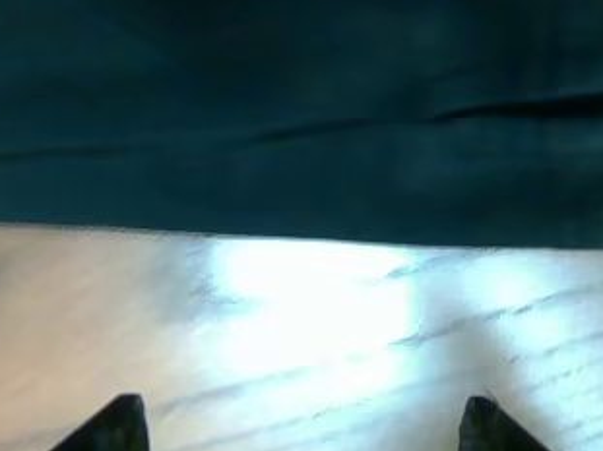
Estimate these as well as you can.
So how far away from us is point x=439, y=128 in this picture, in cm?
roughly 14 cm

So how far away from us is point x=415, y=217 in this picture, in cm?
roughly 15 cm

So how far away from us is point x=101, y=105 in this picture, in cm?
roughly 14 cm

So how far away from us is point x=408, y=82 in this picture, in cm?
roughly 14 cm

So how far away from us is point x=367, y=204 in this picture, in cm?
roughly 15 cm

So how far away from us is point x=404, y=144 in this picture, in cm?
roughly 14 cm

